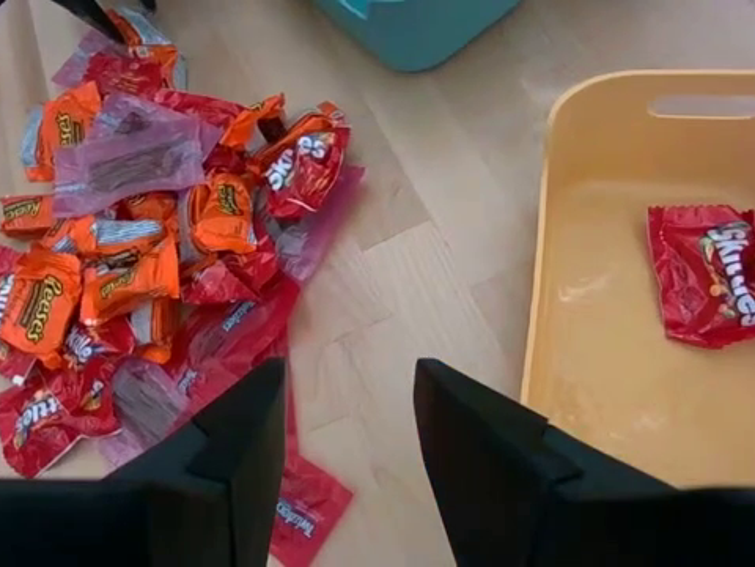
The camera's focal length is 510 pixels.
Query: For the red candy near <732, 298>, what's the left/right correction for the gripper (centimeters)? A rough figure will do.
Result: Roughly 20 cm to the right.
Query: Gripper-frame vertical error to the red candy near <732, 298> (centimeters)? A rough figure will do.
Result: The gripper should go 4 cm down.
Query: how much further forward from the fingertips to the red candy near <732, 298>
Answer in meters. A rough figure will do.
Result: About 0.13 m along the axis.
